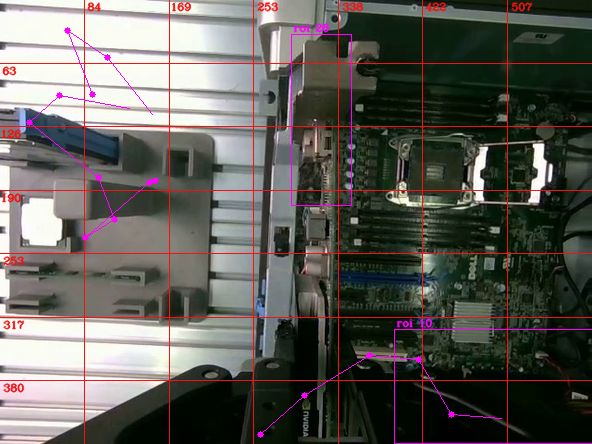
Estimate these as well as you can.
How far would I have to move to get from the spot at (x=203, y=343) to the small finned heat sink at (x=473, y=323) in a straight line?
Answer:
298 mm
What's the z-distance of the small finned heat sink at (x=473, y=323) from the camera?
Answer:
391 mm
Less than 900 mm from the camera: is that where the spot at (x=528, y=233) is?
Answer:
yes
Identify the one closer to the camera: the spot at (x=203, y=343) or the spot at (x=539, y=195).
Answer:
the spot at (x=539, y=195)
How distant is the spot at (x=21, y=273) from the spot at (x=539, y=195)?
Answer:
523 mm
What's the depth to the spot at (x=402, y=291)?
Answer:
392 mm
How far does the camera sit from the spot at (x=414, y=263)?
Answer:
387 mm
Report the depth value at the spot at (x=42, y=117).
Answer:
244 mm
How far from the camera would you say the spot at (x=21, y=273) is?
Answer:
375 mm
